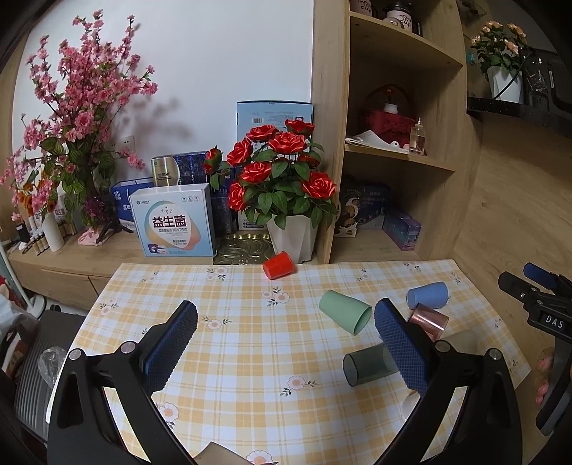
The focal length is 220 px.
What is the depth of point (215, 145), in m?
0.793
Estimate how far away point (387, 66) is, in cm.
61.3
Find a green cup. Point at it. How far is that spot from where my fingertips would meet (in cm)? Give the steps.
Where the fingertips would meet: pixel (284, 295), depth ≈ 13.1 cm
Green cup: pixel (344, 311), depth ≈ 41.9 cm
Ahead = object depth - fingertip depth = 41.9 - 13.1 = 28.8 cm
Right of the fingertips ≈ 12.2 cm
Down from the fingertips ≈ 11.4 cm
Distance = √(ahead² + right² + down²) = √(28.8² + 12.2² + 11.4²) = 33.3 cm
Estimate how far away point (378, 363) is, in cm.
30.2
